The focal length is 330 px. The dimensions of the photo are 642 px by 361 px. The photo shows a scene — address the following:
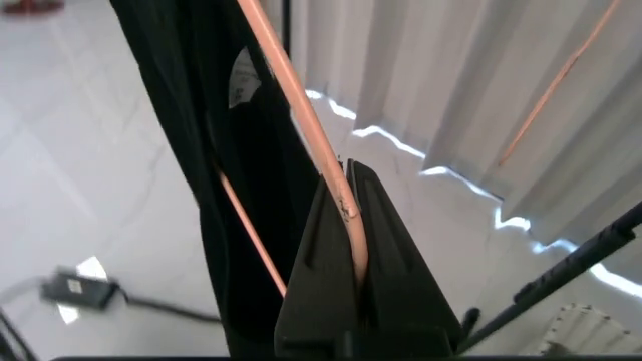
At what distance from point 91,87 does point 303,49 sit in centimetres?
118.4

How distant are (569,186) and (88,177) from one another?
1.892 meters

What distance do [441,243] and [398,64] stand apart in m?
0.778

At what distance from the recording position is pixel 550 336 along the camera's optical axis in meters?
0.658

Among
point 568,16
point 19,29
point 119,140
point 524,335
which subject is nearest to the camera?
point 568,16

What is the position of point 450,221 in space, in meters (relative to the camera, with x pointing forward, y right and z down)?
(1.360, 0.556, 0.169)

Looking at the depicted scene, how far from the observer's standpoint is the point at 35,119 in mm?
1564

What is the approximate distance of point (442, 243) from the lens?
1.289 meters

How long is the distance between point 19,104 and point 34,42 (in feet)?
2.161

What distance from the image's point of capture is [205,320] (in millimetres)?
1041

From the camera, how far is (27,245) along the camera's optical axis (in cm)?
115.6

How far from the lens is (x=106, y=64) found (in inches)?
75.64

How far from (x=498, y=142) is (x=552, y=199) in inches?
11.30

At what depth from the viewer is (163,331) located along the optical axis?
101.1 cm

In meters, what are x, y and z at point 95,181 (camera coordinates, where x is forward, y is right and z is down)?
(1.366, -0.944, 0.001)

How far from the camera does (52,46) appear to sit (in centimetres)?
199.2

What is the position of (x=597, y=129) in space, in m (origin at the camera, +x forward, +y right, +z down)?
(1.002, 0.873, -0.159)

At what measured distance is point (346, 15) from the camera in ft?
4.733

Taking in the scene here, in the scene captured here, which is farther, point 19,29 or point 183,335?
point 19,29

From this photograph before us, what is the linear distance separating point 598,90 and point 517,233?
616mm

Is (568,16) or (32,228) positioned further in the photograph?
(32,228)

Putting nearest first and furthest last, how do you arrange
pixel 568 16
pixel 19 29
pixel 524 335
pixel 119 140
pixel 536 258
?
pixel 568 16 → pixel 524 335 → pixel 536 258 → pixel 119 140 → pixel 19 29
